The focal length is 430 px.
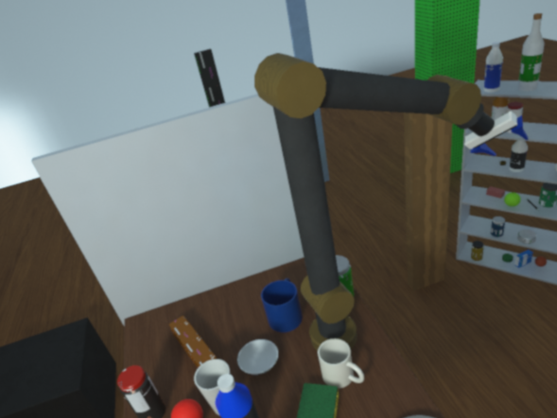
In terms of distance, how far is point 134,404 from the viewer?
2.914 feet

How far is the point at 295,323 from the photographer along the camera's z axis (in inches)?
42.81

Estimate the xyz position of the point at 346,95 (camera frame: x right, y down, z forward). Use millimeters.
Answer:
(116, -192, 742)

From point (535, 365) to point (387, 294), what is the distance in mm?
763

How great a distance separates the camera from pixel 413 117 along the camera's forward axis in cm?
184.5

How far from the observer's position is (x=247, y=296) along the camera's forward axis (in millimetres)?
1225

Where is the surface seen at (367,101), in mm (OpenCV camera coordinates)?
(158, -190, 774)

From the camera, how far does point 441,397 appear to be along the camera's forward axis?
1.85m

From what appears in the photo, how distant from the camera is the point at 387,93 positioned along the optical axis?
0.79m

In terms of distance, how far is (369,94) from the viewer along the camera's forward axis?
76.6 centimetres

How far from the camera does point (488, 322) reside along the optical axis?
2127 mm
